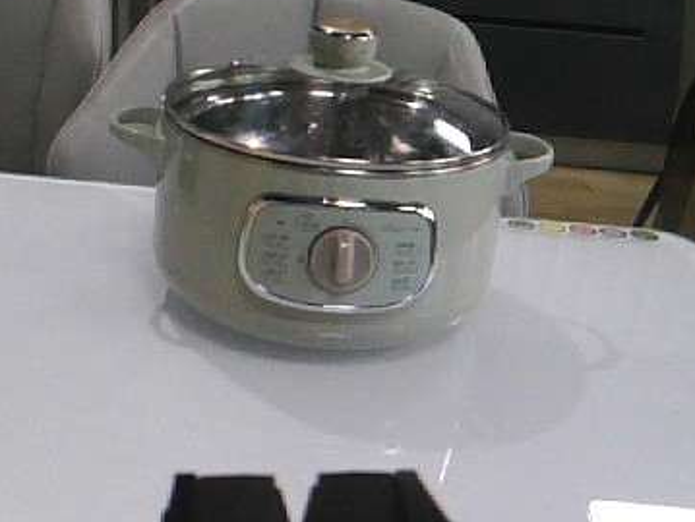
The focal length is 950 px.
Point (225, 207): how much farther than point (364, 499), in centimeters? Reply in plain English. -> Measured from the camera, point (225, 207) sits behind point (364, 499) by 47.1cm.
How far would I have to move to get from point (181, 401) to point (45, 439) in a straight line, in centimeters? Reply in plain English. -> The estimated distance from point (45, 439) to point (181, 401) is 8.5cm.
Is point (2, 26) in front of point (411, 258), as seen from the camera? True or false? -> False.
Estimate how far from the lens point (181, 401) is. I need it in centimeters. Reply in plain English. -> The photo places point (181, 401) at a depth of 56.8cm.
